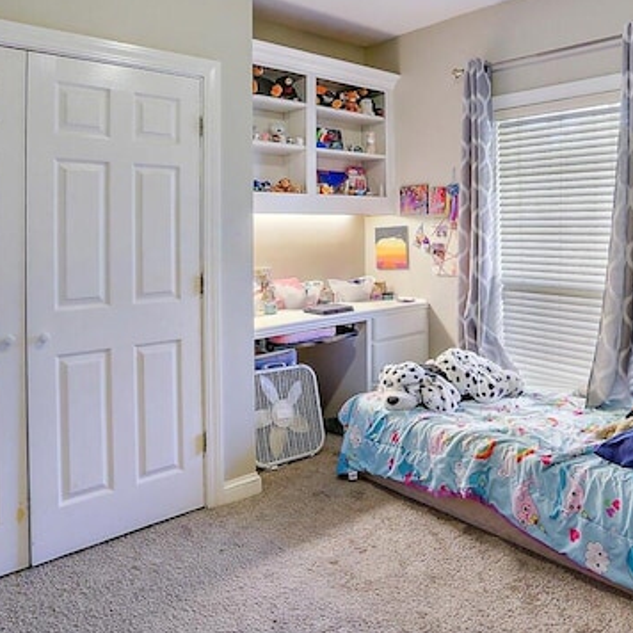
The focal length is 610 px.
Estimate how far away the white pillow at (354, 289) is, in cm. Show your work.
Opposite edges: (329, 288), (375, 285)
Actual size: about 31.0 cm
Apparent size = sqrt((375 - 329)^2 + (288 - 285)^2) = 46 px
Depth = focal length * actual size / apparent size = 610 * 31.0 / 46 = 411.1 cm
